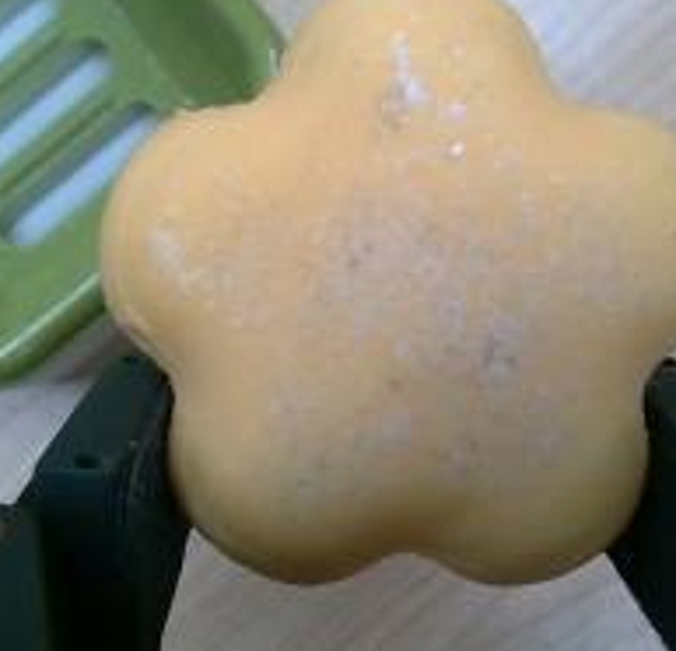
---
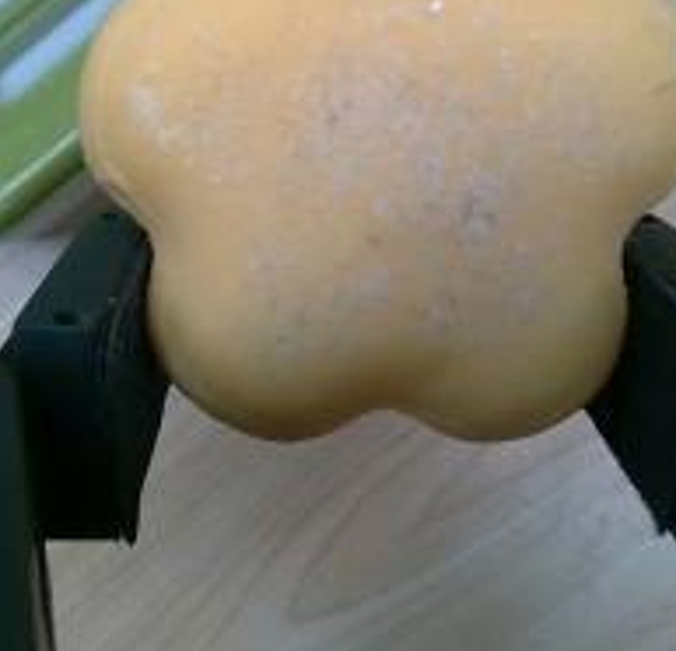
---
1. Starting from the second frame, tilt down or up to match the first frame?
up
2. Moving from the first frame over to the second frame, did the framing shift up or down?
down
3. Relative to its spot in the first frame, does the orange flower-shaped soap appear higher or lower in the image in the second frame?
higher
